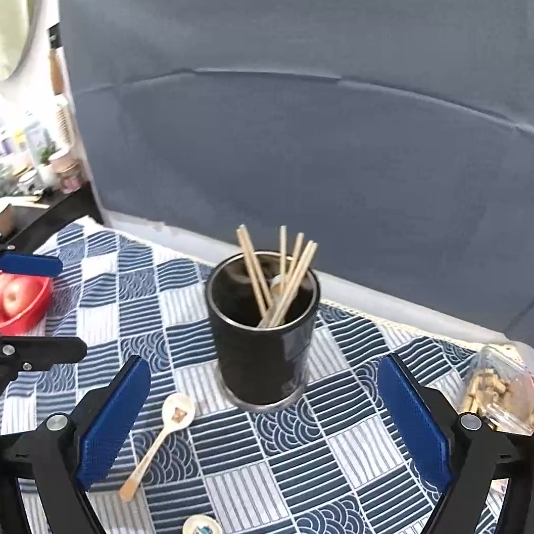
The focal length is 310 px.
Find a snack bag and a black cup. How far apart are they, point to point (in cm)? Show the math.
Snack bag: at (508, 398), depth ≈ 28.4 cm
Black cup: at (263, 332), depth ≈ 24.4 cm
Difference across the image ≈ 34.3 cm
Depth difference = 28.4 - 24.4 = 4.0 cm
Distance = √(difference across the image² + depth difference²) = √(34.3² + 4.0²) = 34.5 cm
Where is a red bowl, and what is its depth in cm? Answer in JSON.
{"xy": [23, 314], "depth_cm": 38.3}
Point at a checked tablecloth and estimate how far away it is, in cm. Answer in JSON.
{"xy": [362, 448], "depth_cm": 30.5}
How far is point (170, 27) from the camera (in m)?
0.333
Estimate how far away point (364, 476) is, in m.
0.280
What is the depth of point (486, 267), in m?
0.345
